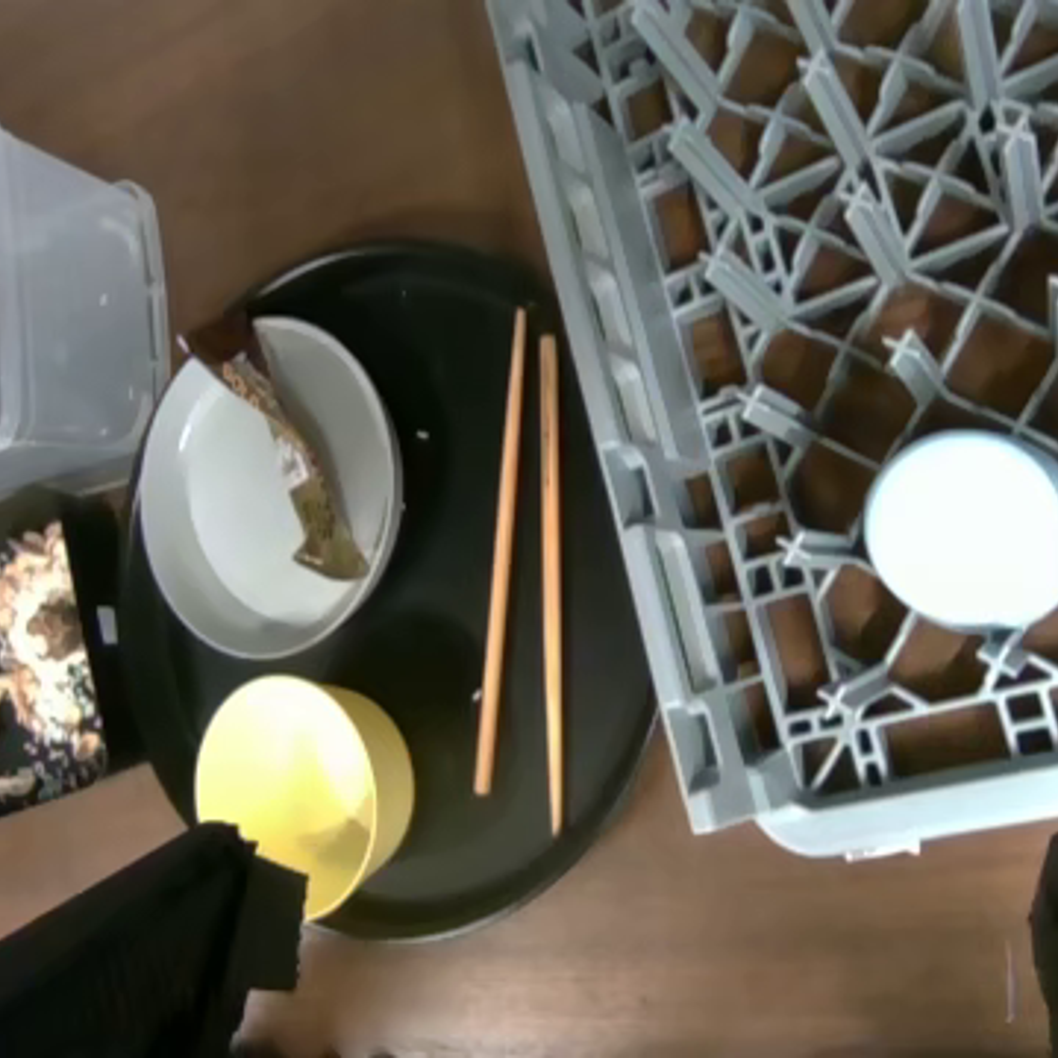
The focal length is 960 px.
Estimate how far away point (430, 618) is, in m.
0.496
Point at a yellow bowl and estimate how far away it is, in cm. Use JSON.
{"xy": [304, 762], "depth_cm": 51.2}
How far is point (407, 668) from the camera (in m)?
0.501
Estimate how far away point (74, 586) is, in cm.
56.4
